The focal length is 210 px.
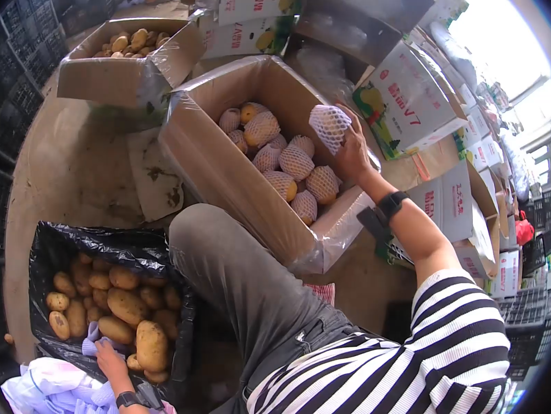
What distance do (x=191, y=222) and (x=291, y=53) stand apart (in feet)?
3.80

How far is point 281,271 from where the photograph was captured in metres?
0.39

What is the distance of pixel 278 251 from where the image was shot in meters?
0.44

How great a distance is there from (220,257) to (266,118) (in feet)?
1.38

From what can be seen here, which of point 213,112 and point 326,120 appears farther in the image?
point 213,112

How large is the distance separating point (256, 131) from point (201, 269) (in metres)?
0.41

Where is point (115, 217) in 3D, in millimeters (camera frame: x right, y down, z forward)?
(-578, 36, 609)

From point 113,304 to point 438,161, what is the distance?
73.47 inches

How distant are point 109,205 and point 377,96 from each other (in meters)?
1.31

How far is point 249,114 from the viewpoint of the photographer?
1.973ft

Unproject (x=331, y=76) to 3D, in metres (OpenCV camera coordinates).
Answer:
(0.335, -0.736, 1.007)

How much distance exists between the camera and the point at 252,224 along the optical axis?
0.44 metres

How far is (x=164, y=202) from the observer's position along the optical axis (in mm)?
653

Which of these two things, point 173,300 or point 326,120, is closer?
point 326,120

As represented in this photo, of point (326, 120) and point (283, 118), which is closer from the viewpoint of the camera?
point (326, 120)

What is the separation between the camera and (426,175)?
1100 mm

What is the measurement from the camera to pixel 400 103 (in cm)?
78.1

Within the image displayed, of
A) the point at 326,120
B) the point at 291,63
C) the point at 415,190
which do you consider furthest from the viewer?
the point at 291,63

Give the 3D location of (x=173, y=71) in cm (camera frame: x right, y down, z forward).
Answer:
(-30.1, -42.3, 49.7)

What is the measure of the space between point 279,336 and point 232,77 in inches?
24.00

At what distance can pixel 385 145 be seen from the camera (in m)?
0.98

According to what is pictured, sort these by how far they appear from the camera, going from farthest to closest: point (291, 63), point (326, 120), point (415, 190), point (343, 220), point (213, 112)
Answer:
point (291, 63) → point (415, 190) → point (213, 112) → point (343, 220) → point (326, 120)

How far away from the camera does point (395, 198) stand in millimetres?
330
